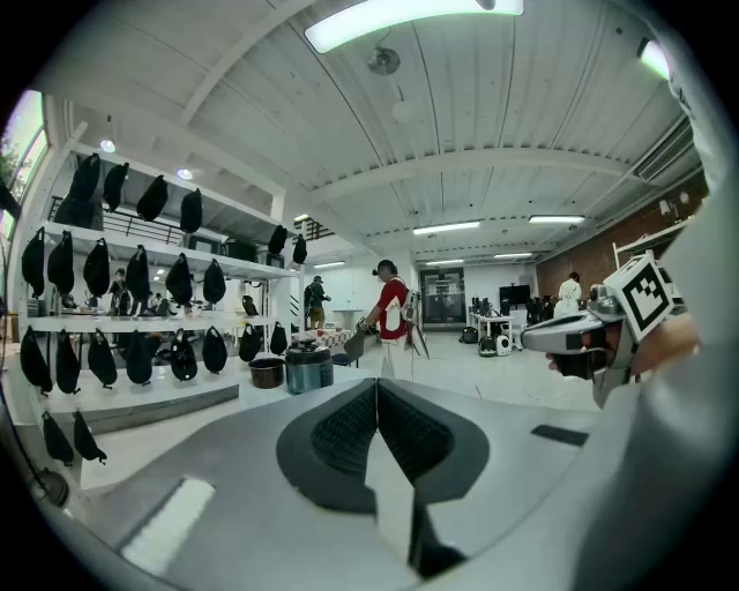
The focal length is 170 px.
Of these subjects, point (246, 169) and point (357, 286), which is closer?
point (246, 169)

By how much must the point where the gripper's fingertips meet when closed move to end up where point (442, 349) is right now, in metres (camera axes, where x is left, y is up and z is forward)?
(-1.742, -1.328, 3.922)

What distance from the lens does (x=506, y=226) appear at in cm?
323.2

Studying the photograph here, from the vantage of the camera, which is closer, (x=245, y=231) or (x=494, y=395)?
(x=245, y=231)

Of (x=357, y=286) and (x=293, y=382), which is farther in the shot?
(x=357, y=286)

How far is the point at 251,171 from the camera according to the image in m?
1.53

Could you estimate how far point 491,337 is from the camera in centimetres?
322.9

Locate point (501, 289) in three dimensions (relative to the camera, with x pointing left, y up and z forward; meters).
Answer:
(-4.311, 0.142, 5.031)

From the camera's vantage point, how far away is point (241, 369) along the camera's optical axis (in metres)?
1.11

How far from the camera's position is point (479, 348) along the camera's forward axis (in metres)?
3.30

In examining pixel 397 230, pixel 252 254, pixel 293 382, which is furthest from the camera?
pixel 397 230

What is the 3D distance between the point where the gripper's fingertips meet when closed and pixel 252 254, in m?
1.67

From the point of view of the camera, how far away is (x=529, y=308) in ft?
10.52

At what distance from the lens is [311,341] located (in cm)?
93.0

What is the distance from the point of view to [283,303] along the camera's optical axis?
1.94 meters

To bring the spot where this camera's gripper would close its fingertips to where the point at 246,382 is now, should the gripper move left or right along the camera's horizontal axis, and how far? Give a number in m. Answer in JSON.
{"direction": "left", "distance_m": 0.805}

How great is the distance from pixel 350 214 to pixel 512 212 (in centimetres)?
337.3

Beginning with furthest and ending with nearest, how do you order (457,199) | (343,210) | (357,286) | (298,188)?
(357,286) > (343,210) > (457,199) > (298,188)

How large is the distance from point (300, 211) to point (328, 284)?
351.3cm

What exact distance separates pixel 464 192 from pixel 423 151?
1.17m

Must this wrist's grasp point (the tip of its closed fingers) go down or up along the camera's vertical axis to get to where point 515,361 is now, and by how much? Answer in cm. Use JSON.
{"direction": "down", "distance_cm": 119.6}

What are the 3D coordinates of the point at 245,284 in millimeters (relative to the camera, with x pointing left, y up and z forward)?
(3035, 213, 3656)

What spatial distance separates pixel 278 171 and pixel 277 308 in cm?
180.6

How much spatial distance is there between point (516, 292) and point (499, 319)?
8.540 feet

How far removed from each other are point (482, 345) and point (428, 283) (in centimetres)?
287.7

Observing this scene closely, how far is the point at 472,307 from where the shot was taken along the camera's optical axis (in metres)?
5.10

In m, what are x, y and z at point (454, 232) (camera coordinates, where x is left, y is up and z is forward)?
(-2.057, 1.523, 3.999)
